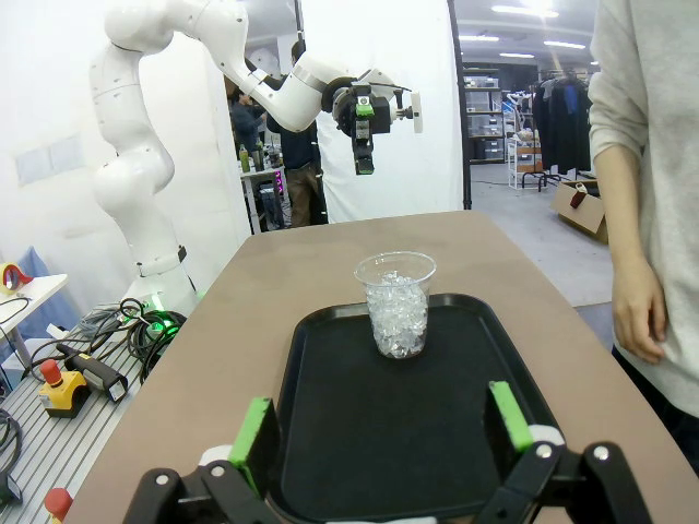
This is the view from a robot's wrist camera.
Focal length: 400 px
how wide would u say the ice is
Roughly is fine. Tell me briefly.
roughly 6 cm
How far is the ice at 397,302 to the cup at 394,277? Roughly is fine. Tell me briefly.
4 cm
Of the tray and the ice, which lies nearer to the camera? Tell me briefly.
The tray sits closer.
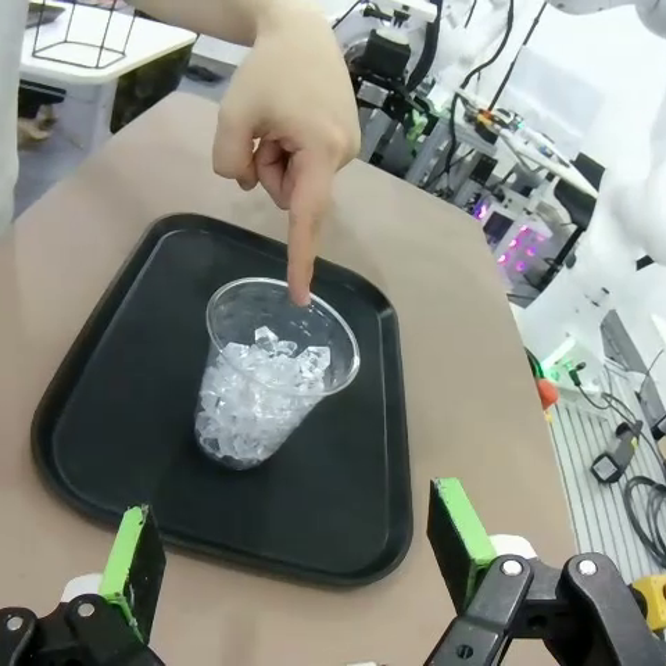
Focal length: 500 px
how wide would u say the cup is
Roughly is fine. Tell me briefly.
roughly 11 cm
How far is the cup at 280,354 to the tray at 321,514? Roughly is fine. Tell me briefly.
12 cm
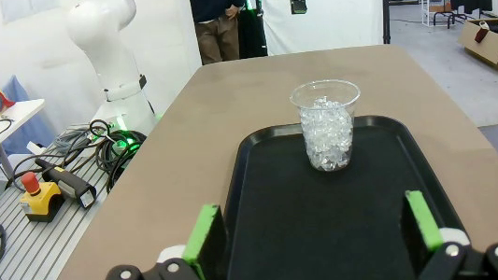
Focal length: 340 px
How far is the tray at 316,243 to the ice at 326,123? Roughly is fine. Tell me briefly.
14 cm
